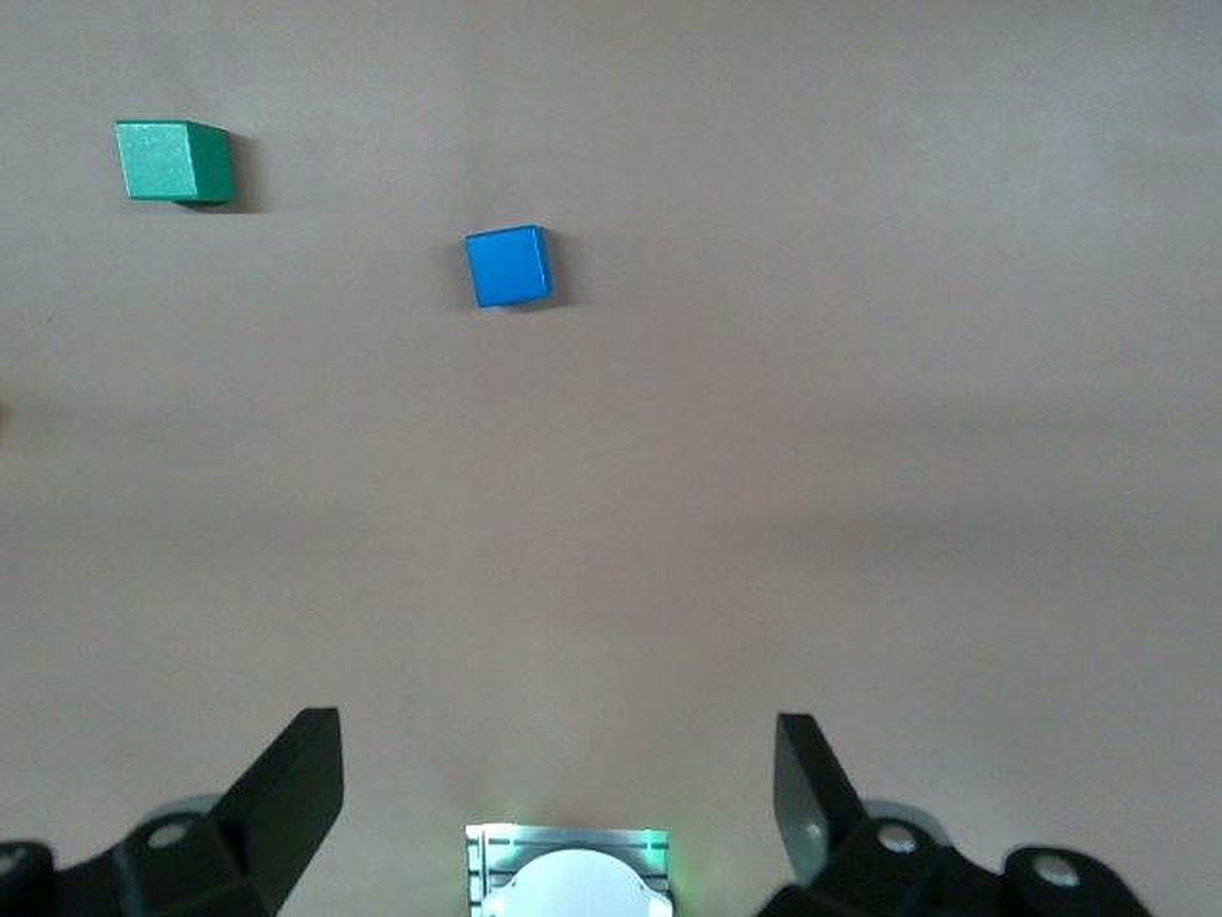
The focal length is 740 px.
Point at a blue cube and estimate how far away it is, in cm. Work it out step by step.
Position in the image: (506, 266)
Edge pixels: (470, 272), (548, 261)
Span in the image = √((548 − 470)² + (272 − 261)²) = 79 px
True span ≈ 5.5 cm
Depth = focal length × true span / span in the image = 740 × 5.5 / 79 = 51.5 cm
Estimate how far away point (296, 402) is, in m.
0.589
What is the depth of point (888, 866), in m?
0.099
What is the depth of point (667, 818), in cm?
70.7
